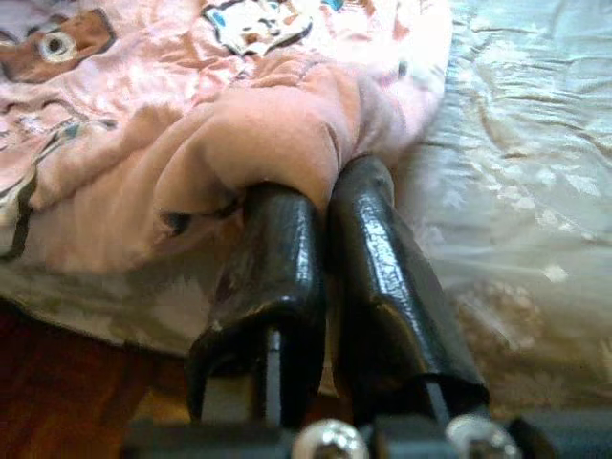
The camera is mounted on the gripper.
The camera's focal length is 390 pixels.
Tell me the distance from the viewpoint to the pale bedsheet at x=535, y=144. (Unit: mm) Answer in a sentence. Relative to the camera, the pale bedsheet at x=535, y=144 sits at a depth of 534 mm.
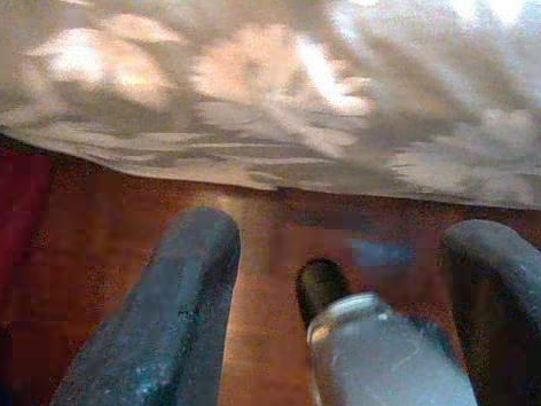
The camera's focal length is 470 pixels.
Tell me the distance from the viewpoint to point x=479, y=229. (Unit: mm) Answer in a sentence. Relative to the camera, point x=479, y=229 sits at a depth of 90 mm.
